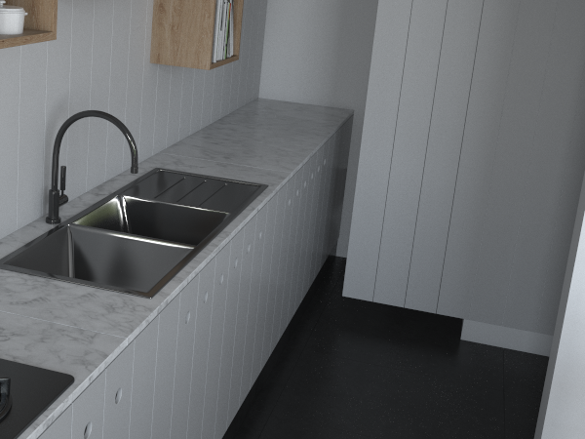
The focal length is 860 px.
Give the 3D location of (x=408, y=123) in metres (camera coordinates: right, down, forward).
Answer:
(0.53, -0.45, 4.03)

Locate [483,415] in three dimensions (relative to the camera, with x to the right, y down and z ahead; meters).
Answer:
(0.76, 0.78, 3.59)

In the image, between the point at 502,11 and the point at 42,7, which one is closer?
the point at 42,7

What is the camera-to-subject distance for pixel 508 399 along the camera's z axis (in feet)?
12.3

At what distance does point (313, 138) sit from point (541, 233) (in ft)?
3.70

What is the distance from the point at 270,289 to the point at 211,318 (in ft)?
2.72

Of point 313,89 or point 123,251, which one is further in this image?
point 313,89

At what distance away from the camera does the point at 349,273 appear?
14.1ft

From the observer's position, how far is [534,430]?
3526mm

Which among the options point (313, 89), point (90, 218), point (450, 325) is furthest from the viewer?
point (313, 89)

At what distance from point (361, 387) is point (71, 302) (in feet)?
6.25

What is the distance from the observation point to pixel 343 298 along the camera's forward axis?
460 centimetres

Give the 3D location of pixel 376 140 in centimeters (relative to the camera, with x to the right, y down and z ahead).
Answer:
(39, -37, 409)

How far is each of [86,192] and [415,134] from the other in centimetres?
173

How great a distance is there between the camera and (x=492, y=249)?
411cm

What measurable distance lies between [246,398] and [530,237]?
1585 millimetres

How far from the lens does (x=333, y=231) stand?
4916mm

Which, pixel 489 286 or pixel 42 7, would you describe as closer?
pixel 42 7

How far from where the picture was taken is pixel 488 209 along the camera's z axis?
406 centimetres

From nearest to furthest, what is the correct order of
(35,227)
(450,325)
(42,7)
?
1. (42,7)
2. (35,227)
3. (450,325)

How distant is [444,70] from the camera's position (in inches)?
155

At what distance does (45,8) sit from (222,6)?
1.42 meters

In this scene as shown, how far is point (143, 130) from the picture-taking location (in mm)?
3331
